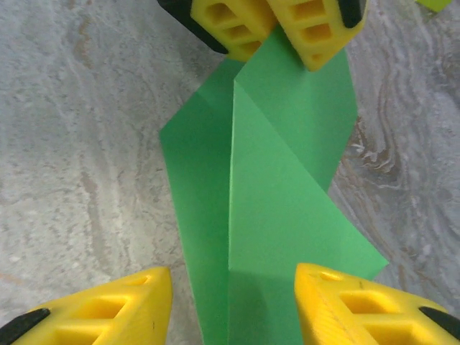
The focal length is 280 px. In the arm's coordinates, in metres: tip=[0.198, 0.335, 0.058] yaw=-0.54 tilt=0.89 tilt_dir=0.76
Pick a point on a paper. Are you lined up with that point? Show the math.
Paper: pixel (251, 172)
Spot straight below the gripper: (231, 279)
Offset right in the image: about 0.003 m
Offset up in the image: about 0.034 m
Image right, in the arm's axes = (cos(yaw), sin(yaw)) = (cos(-0.54), sin(-0.54)) = (0.858, -0.514)
Image up, in the arm's axes = (-sin(yaw), cos(yaw)) = (0.514, 0.858)
Move = offset right * image right + offset up * image up = 0.003 * (0.858, -0.514) + 0.034 * (0.514, 0.858) = (0.020, 0.028) m
New position = tip + move = (0.198, 0.335) + (0.020, 0.028) = (0.218, 0.363) m
Length of the move = sqrt(0.020^2 + 0.028^2) = 0.034 m
Lined up (within 0.02 m)? 0.034 >= 0.02, so no
